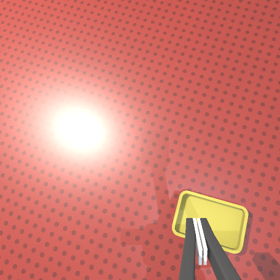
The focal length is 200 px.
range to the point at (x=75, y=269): 28.4cm
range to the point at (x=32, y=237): 30.5cm
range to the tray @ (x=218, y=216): 26.0cm
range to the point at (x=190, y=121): 30.2cm
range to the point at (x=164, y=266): 26.2cm
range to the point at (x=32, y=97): 36.3cm
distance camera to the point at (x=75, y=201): 30.6cm
